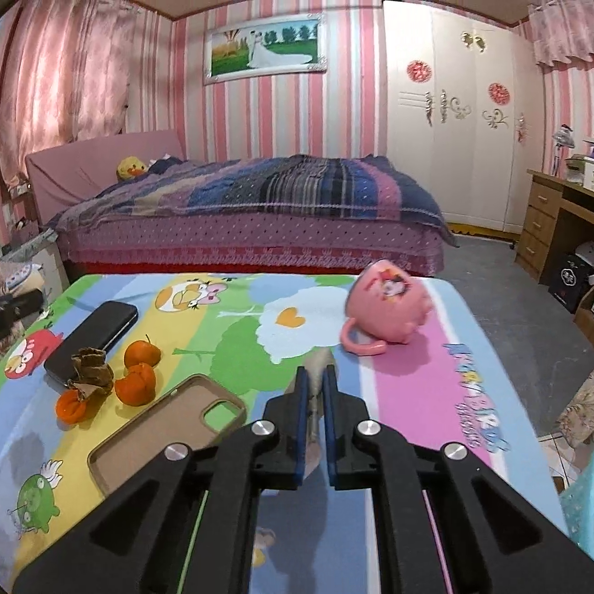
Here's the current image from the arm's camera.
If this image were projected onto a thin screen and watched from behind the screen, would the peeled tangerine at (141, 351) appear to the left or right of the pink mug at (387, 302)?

right

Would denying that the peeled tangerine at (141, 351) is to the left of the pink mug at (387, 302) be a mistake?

yes

